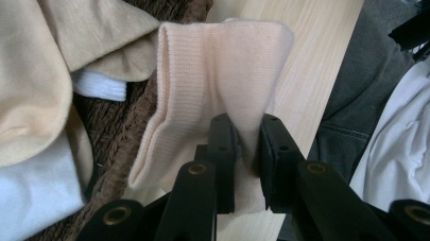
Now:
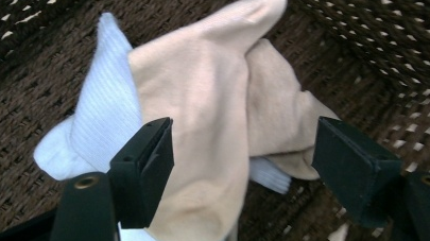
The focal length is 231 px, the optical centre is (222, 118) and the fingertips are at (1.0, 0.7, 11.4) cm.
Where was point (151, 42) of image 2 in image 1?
out of view
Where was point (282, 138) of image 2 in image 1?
[92, 43]
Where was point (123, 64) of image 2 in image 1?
out of view
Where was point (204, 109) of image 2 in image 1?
out of view
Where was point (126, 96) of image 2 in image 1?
out of view
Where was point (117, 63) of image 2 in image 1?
out of view
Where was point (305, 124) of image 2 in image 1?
[112, 26]
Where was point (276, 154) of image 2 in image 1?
[94, 61]
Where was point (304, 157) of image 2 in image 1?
[130, 60]
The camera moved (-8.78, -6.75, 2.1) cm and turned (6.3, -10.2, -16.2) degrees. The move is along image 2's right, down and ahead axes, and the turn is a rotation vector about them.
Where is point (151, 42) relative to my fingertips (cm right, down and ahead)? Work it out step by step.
Match in image 1: out of view, so can't triangulate
Depth: about 12.5 cm
Right of the camera = (x - centre x) * depth / focal length = (151 - 222) * 12.5 / 231 = -3.8 cm
Down from the camera = (y - centre y) * depth / focal length = (42 - 118) * 12.5 / 231 = -4.1 cm
Offset = (right, down, depth) - fingertips = (-3.8, -4.1, 12.5) - (1.0, 0.7, 11.4) = (-4.8, -4.8, 1.1) cm
Would the fingertips close on that exact spot? no
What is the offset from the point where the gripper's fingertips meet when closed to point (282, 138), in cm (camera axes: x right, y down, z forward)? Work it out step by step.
Match in image 1: (92, 43)
Lens distortion: small
With the camera's turn undone = (92, 43) rotated by (-6.3, 10.2, 16.2) degrees = (164, 50)
Parallax in x = 164 - 282 = -118 px
Pixels from centre = 164 - 222 = -58 px
Depth = (focal length * move right - pixels from centre * move ahead) / parallax = (231 * (-8.78) - (-58) * 2.1) / (-118) = (-2028.18 - (-121.8)) / (-118) = -1906.38 / (-118) = 16.2 cm
Right of the camera = (x - centre x) * depth / focal length = (282 - 222) * 16.2 / 231 = 4.2 cm
Down from the camera = (y - centre y) * depth / focal length = (138 - 118) * 16.2 / 231 = 1.4 cm
Offset = (right, down, depth) - fingertips = (4.2, 1.4, 16.2) - (1.0, 0.7, 11.4) = (3.2, 0.7, 4.8) cm
Would the fingertips close on that exact spot? no
